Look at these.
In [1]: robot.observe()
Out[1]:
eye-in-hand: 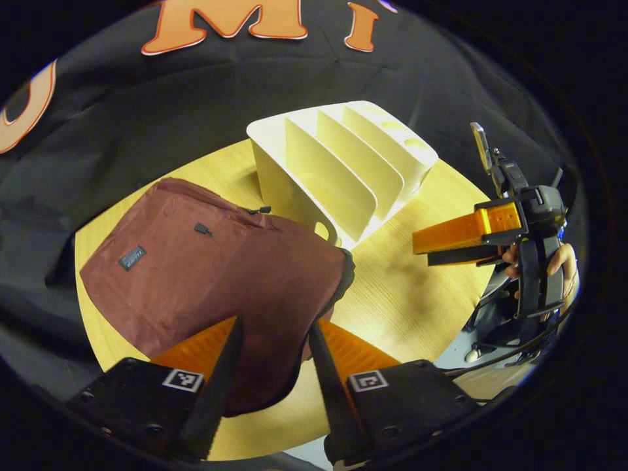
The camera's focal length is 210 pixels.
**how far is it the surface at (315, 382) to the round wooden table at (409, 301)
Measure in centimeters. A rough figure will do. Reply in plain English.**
The straight-line distance between the surface at (315, 382) and the round wooden table at (409, 301) is 23 centimeters.

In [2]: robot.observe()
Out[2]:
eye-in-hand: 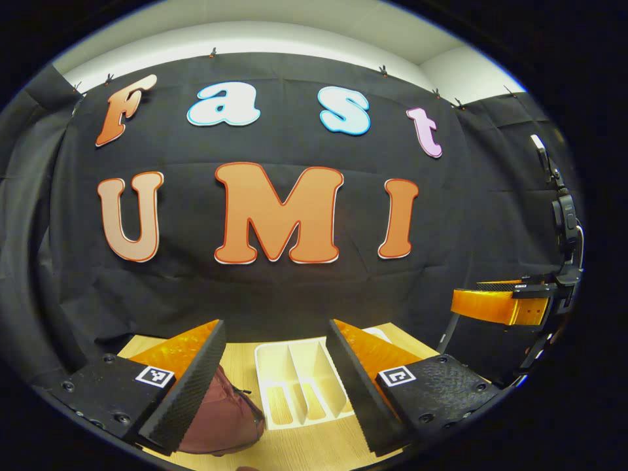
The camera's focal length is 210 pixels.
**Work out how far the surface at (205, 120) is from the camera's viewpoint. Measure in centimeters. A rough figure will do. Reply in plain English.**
The image puts the surface at (205, 120) at a depth of 41 centimeters.

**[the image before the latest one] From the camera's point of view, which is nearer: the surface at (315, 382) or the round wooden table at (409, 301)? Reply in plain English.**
Between the surface at (315, 382) and the round wooden table at (409, 301), the one that comes first in depth is the surface at (315, 382).

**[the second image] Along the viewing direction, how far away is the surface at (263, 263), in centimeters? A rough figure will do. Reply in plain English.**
Judging by eye, the surface at (263, 263) is 55 centimeters from the camera.

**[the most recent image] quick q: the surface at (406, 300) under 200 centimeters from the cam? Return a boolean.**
True

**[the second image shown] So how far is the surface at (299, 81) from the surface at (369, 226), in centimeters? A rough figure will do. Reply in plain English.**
In the real scene, the surface at (299, 81) and the surface at (369, 226) are separated by 52 centimeters, point to point.

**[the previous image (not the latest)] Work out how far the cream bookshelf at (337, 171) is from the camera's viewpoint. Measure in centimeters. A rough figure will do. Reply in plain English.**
The depth of the cream bookshelf at (337, 171) is 33 centimeters.

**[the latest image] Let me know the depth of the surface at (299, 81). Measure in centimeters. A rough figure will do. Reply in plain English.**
The camera sees the surface at (299, 81) at a depth of 44 centimeters.

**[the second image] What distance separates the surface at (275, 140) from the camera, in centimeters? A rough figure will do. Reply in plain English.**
From the lens, the surface at (275, 140) is about 47 centimeters away.

